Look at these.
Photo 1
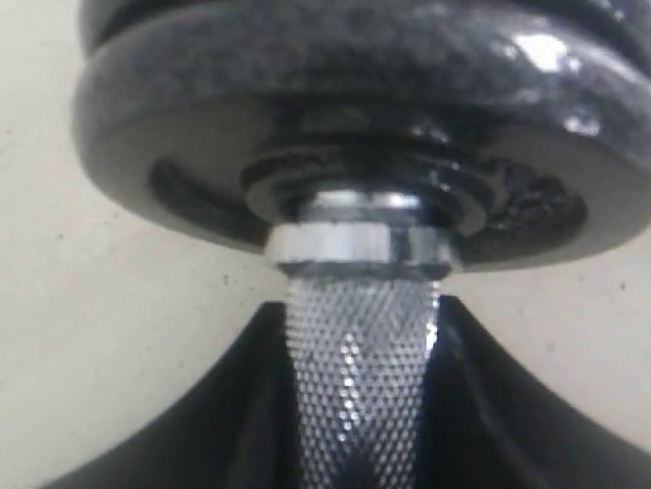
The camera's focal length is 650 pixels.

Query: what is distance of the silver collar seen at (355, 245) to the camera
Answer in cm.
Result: 8.8 centimetres
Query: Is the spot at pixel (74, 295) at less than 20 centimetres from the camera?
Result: yes
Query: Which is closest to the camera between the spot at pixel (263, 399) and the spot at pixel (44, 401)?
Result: the spot at pixel (263, 399)
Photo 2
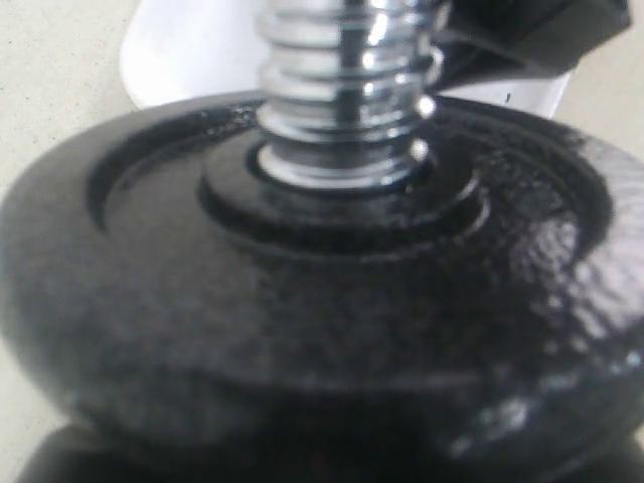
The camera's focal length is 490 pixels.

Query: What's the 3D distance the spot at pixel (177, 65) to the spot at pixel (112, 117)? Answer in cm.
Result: 4.2 centimetres
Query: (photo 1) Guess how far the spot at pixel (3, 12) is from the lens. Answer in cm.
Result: 18.8 centimetres
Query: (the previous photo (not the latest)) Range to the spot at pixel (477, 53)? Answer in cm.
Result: 6.5 centimetres
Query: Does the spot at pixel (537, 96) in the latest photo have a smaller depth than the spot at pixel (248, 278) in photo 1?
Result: no
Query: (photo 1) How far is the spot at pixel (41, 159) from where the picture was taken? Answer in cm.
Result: 17.7 centimetres
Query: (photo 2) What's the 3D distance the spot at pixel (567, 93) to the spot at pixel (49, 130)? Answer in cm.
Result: 25.8 centimetres
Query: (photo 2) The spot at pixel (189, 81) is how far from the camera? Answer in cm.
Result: 25.6 centimetres
